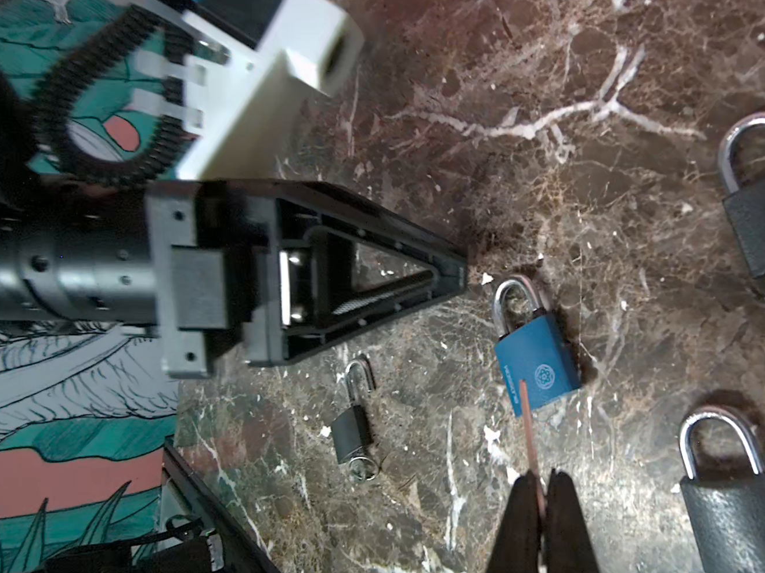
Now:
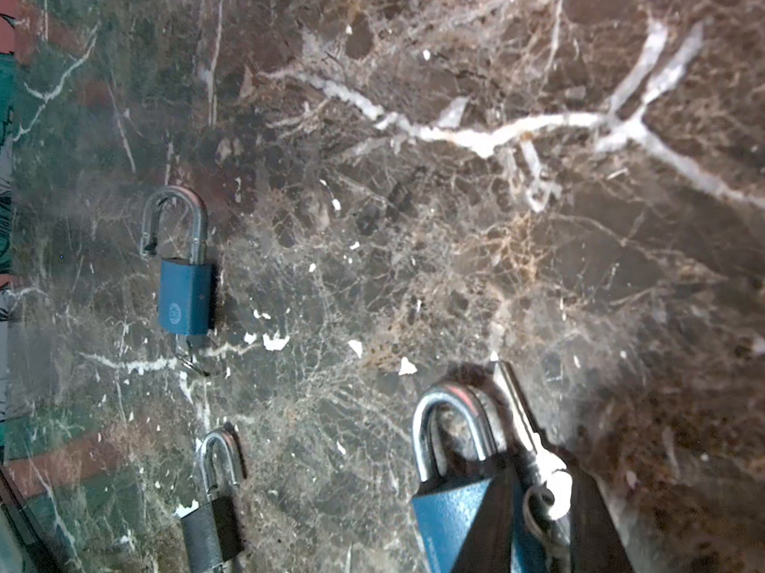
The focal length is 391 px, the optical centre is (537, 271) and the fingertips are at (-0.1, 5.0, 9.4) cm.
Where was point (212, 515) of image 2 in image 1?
[353, 414]
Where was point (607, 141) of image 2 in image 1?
[599, 115]
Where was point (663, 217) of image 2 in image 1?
[631, 150]
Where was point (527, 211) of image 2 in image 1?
[556, 164]
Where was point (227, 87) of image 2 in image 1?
[361, 130]
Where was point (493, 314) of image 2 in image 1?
[539, 230]
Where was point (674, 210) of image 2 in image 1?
[637, 145]
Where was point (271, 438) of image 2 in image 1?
[394, 355]
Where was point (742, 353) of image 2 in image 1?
[677, 214]
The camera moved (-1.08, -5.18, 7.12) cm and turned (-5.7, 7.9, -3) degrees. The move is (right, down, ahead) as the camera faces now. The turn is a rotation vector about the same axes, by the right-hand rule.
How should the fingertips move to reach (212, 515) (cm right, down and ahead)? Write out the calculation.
Match in image 1: (353, 414)
Lens distortion: small
Corrected for the turn = (353, 414) rotated by (5.7, -7.9, 3) degrees = (282, 369)
Disparity in y = 369 − 515 = -146 px
Pixels from centre = 369 − 271 = 98 px
Depth = (focal length × move down − pixels from centre × move ahead) / disparity = (391 × (-5.18) − 98 × 7.12) / (-146) = (-2025.38 − 697.76) / (-146) = -2723.14 / (-146) = 18.7 cm
Right of the camera ≈ -15.7 cm
Down from the camera ≈ 10.9 cm
Offset = (right, down, depth) − fingertips = (-15.7, 10.9, 18.7) − (-0.1, 5.0, 9.4) = (-15.6, 5.9, 9.3) cm
Would closing now pinch that exact spot? no
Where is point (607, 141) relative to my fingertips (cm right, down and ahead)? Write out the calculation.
Match in image 1: (599, 115)
Lens distortion: small, but non-square pixels can throw off triangulation
Estimated depth ≈ 10.4 cm
Right of the camera ≈ 1.9 cm
Down from the camera ≈ -3.3 cm
Offset = (right, down, depth) − fingertips = (1.9, -3.3, 10.4) − (-0.1, 5.0, 9.4) = (2.0, -8.3, 1.0) cm
Would closing now pinch that exact spot? no
